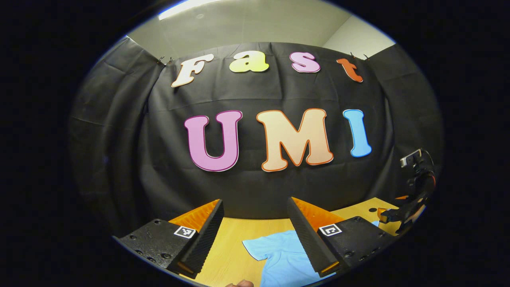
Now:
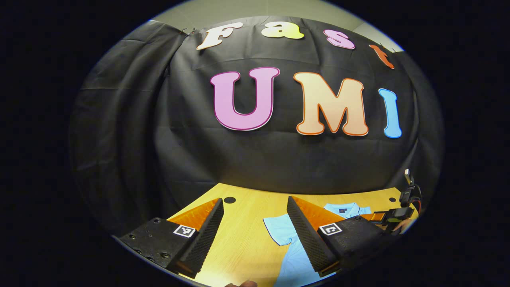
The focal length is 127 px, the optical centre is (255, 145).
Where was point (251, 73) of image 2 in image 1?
[217, 117]
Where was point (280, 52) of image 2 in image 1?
[245, 90]
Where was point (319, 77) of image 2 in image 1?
[280, 113]
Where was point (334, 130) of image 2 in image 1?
[297, 163]
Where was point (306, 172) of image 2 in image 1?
[277, 202]
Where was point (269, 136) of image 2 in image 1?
[238, 175]
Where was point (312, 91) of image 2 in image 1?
[274, 129]
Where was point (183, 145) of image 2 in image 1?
[166, 183]
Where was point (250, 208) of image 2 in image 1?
[231, 233]
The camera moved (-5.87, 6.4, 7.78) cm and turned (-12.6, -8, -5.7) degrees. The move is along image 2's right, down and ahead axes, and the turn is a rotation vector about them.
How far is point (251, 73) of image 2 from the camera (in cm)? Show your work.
Match in image 1: (217, 117)
Lens distortion: too large to triangulate
Depth ≈ 47.6 cm
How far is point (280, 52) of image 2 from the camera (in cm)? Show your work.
Match in image 1: (245, 90)
Lens distortion: too large to triangulate
Depth ≈ 45.6 cm
